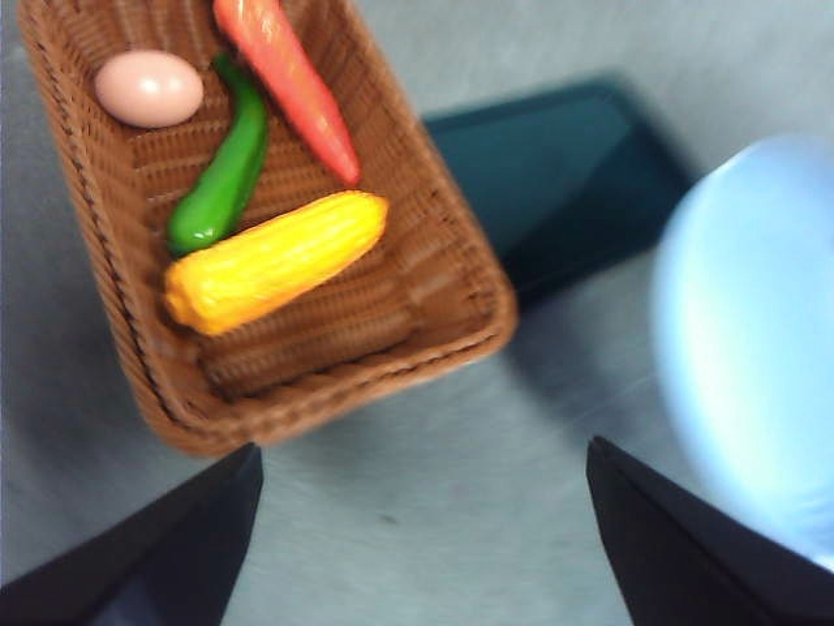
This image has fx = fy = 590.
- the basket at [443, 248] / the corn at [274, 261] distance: 4.0 inches
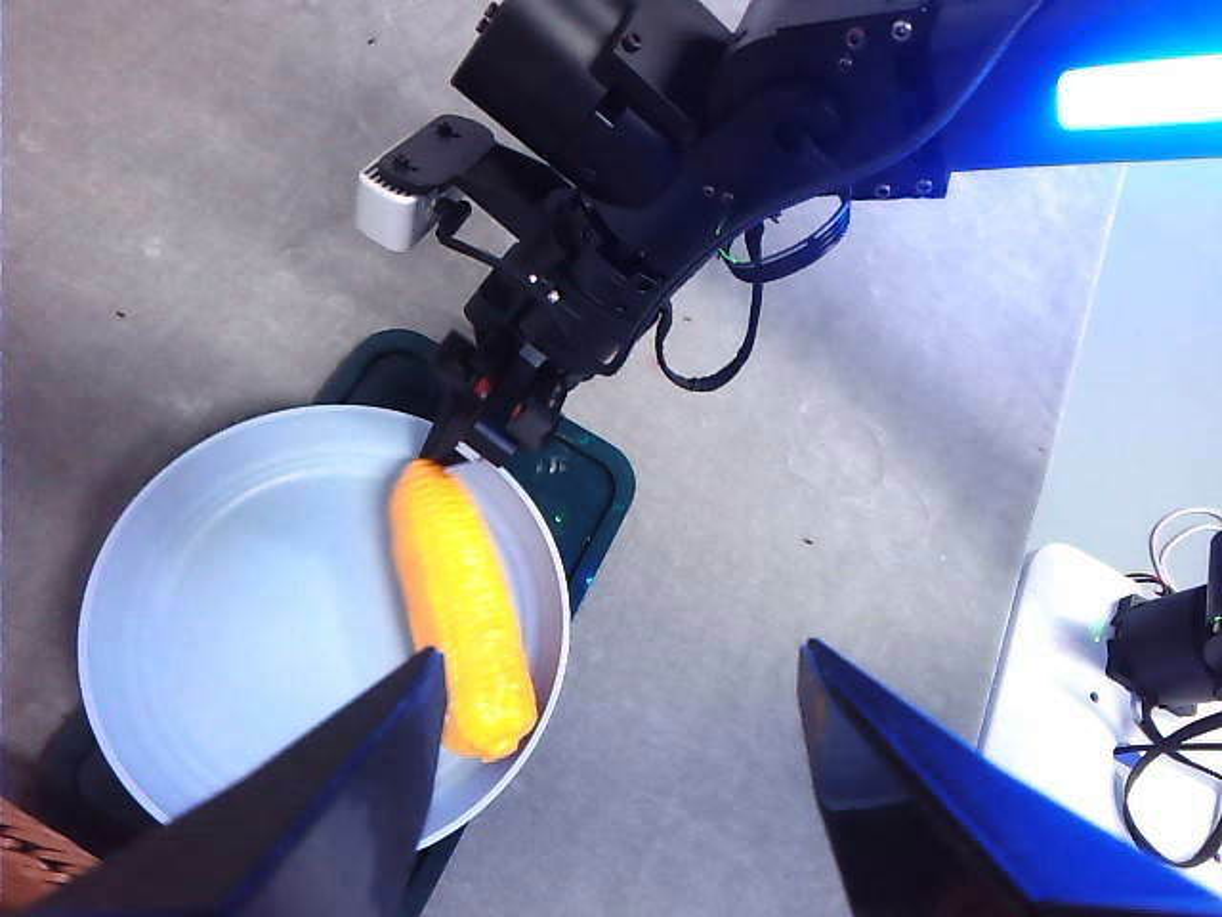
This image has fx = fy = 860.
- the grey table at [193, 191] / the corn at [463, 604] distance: 11.0 inches
